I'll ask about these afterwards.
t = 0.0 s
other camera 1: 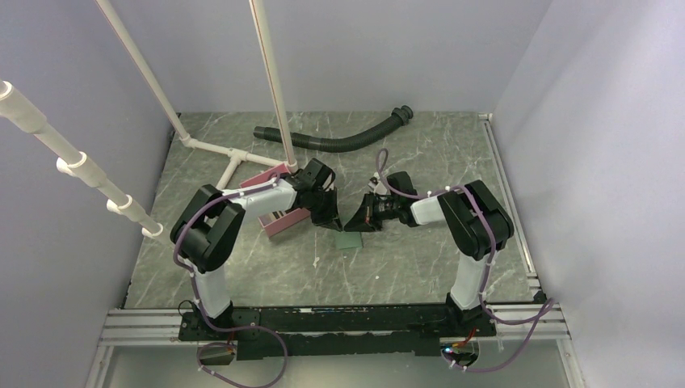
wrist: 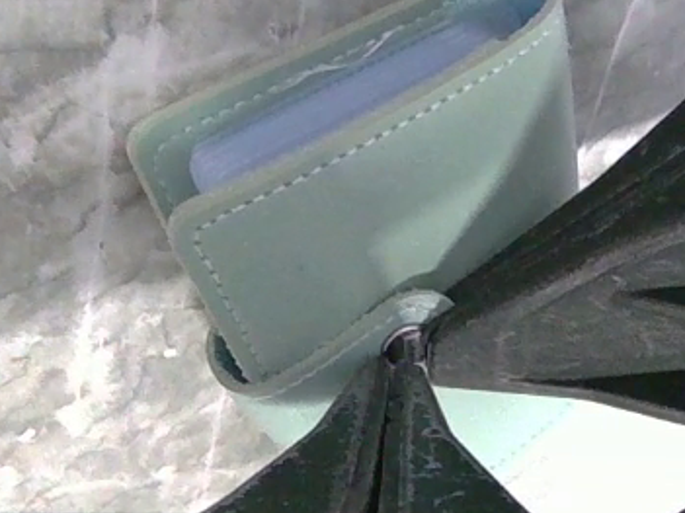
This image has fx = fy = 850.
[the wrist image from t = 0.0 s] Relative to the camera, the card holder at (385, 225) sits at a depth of 13.6 cm.
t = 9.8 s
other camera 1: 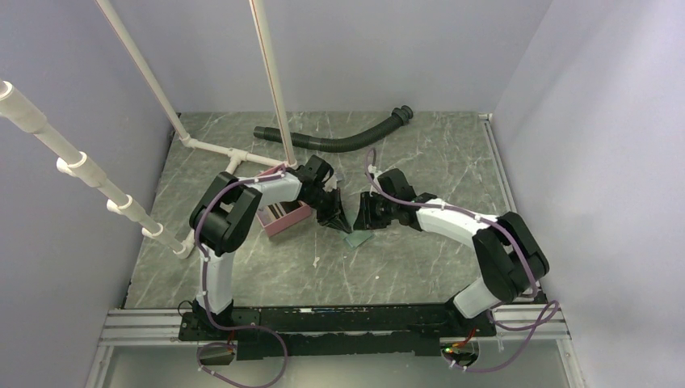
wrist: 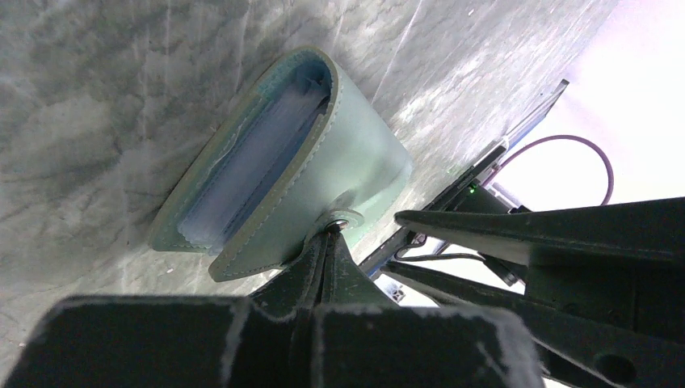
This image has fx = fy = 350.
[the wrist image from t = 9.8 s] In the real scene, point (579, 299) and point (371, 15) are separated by 13.9 cm, point to point.
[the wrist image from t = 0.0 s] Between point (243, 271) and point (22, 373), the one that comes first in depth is point (243, 271).
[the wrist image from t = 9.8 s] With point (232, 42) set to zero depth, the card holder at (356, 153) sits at 3.9 cm.
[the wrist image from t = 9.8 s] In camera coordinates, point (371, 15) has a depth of 11.1 cm.
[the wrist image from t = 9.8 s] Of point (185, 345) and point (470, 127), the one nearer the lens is point (185, 345).
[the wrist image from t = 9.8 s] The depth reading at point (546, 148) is 65.7 cm.
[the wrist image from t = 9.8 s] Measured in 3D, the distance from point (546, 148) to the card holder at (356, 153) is 66.2 cm.
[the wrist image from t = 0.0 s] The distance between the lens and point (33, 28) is 12.1 cm.
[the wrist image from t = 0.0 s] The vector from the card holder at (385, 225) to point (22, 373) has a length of 6.8 cm.
